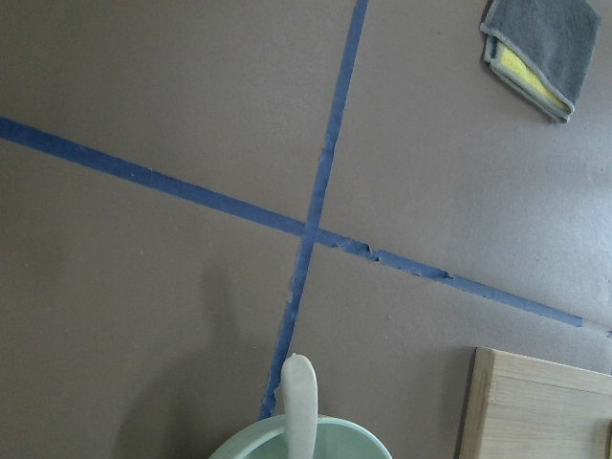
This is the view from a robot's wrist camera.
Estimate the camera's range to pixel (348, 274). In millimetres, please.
About 309 millimetres
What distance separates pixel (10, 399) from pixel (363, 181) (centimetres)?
About 24.1 centimetres
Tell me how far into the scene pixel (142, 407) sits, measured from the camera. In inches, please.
About 9.5 inches
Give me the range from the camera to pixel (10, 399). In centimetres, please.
About 21.3 centimetres
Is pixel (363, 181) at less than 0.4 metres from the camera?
Yes
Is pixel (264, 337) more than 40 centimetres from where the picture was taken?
No
